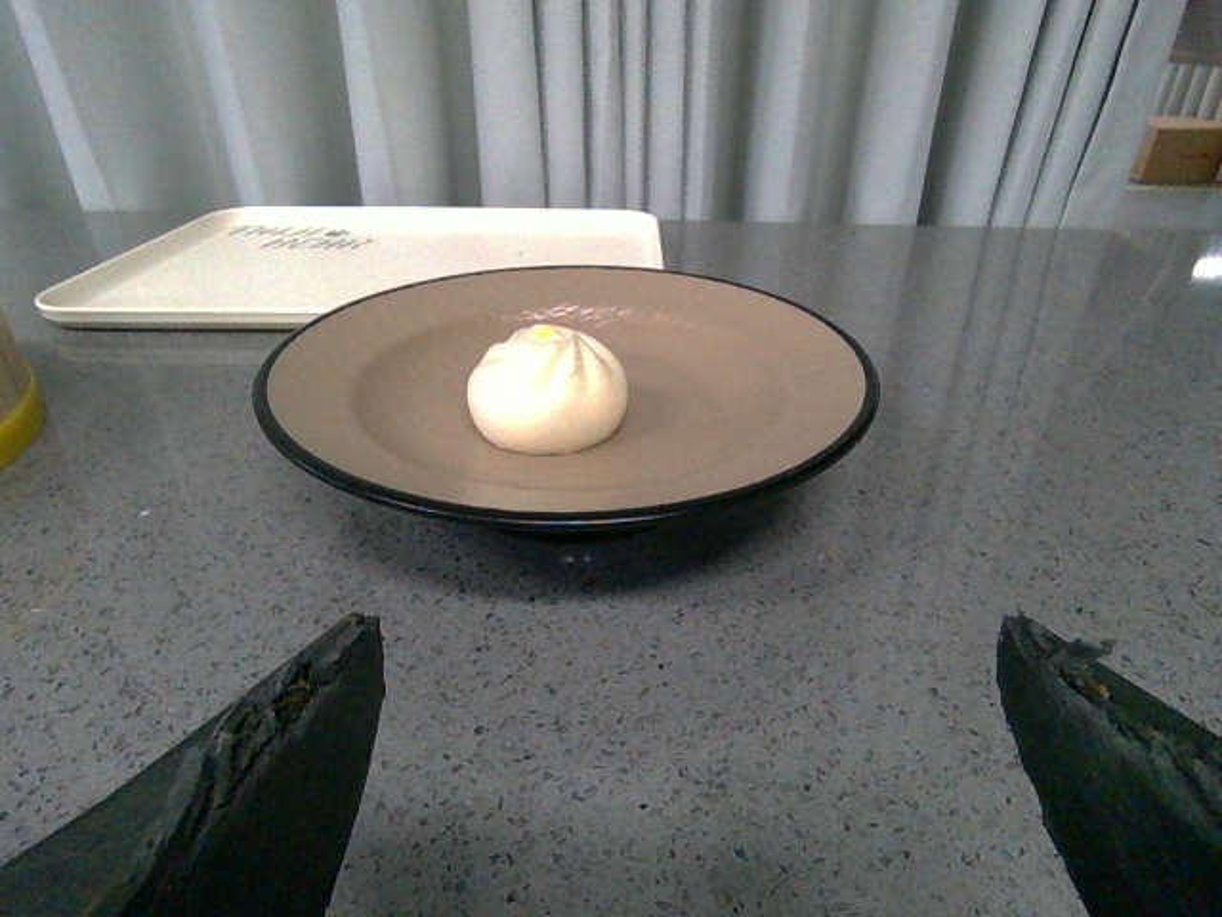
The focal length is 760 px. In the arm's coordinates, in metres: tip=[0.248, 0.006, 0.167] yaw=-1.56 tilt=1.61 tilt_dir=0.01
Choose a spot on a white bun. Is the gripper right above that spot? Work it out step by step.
White bun: at (548, 390)
Spot straight below the gripper: below the picture
Gap right in the picture: about -0.030 m
Gap up in the picture: about 0.161 m
Picture right, in the arm's axes = (cos(yaw), sin(yaw)) = (cos(-1.56), sin(-1.56)) = (0.011, -1.000)
Picture up, in the arm's axes = (-sin(yaw), cos(yaw)) = (1.000, 0.011)
Move = gap right * picture right + gap up * picture up = -0.030 * (0.011, -1.000) + 0.161 * (1.000, 0.011) = (0.161, 0.032) m
Goal = tip + move = (0.248, 0.006) + (0.161, 0.032) = (0.409, 0.038) m
Length of the move = sqrt(0.161^2 + 0.032^2) = 0.164 m
Lined up (within 0.02 m)? 0.164 >= 0.02, so no
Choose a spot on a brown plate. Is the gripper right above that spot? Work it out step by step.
Brown plate: at (726, 383)
Spot straight below the gripper: below the picture
Gap right in the picture: about 0.037 m
Gap up in the picture: about 0.220 m
Picture right, in the arm's axes = (cos(yaw), sin(yaw)) = (cos(-1.56), sin(-1.56)) = (0.011, -1.000)
Picture up, in the arm's axes = (-sin(yaw), cos(yaw)) = (1.000, 0.011)
Move = gap right * picture right + gap up * picture up = 0.037 * (0.011, -1.000) + 0.220 * (1.000, 0.011) = (0.220, -0.035) m
Goal = tip + move = (0.248, 0.006) + (0.220, -0.035) = (0.468, -0.029) m
Length of the move = sqrt(0.220^2 + (-0.035)^2) = 0.223 m
Lined up (within 0.02 m)? 0.223 >= 0.02, so no
